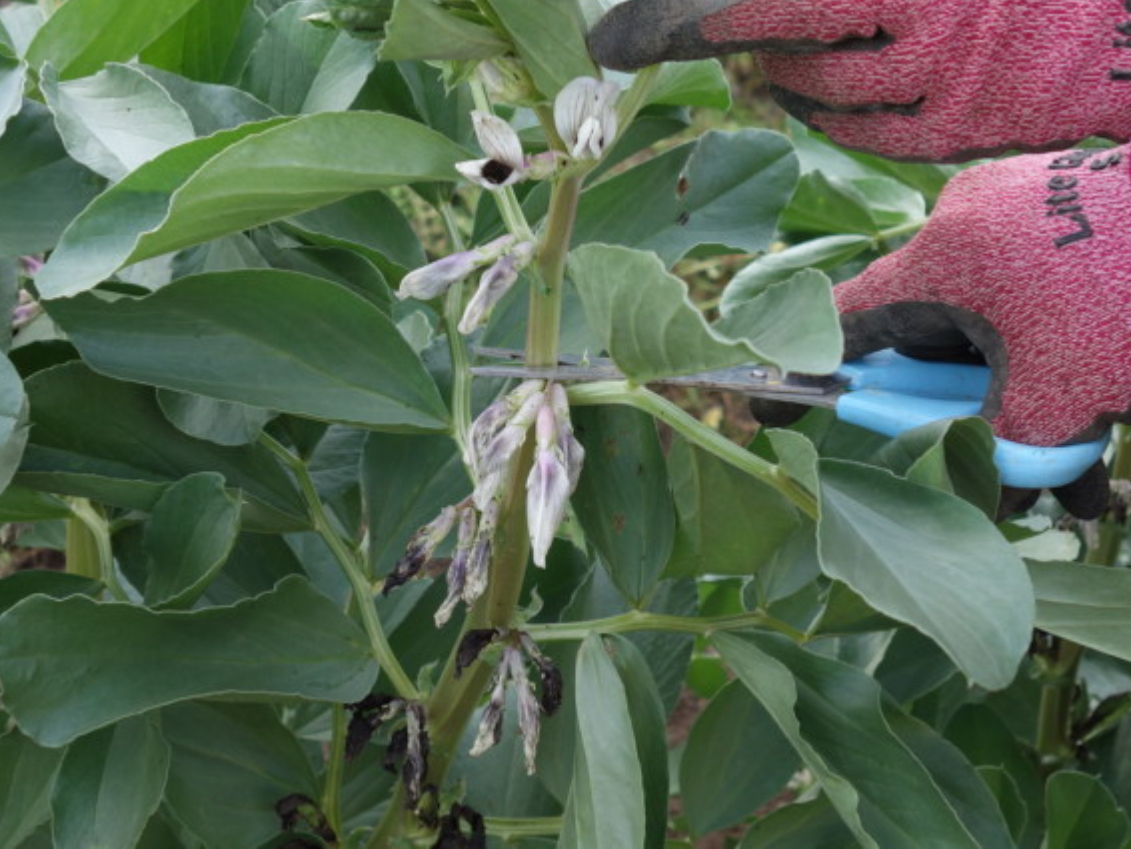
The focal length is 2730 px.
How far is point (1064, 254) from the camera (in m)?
0.740
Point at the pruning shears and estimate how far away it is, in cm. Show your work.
Location: (852, 400)
Endpoints: (484, 350), (1104, 442)
Size in pixels = √((1104 - 484)² + (442 - 350)²) = 627 px
Actual size ≈ 16.3 cm
Distance = focal length · actual size / size in pixels = 2730 · 16.3 / 627 = 71.0 cm
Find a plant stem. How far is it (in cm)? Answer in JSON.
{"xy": [1070, 654], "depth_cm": 87.2}
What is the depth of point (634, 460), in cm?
64.8
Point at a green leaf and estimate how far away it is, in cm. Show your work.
Location: (242, 188)
Endpoints: (46, 262), (442, 136)
Size in pixels = √((442 - 46)² + (262 - 136)²) = 416 px
Actual size ≈ 8.4 cm
Distance = focal length · actual size / size in pixels = 2730 · 8.4 / 416 = 55.1 cm
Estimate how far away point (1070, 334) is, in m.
0.726
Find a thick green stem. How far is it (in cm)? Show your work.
Location: (346, 572)
Endpoints: (272, 438), (412, 700)
Size in pixels = √((412 - 272)² + (700 - 438)²) = 297 px
Actual size ≈ 7.2 cm
Distance = focal length · actual size / size in pixels = 2730 · 7.2 / 297 = 66.2 cm
